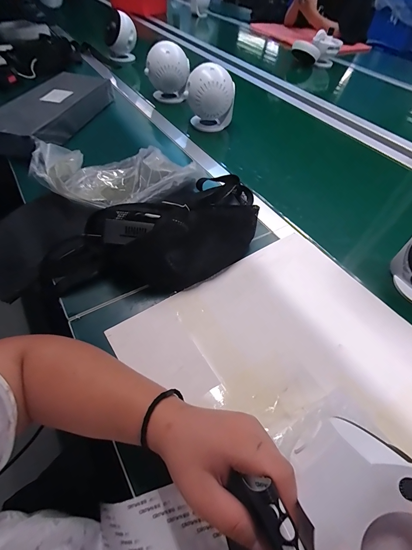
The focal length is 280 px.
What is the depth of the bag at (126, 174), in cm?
49.1
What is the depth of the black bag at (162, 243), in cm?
41.4
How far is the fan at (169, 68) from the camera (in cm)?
76.4
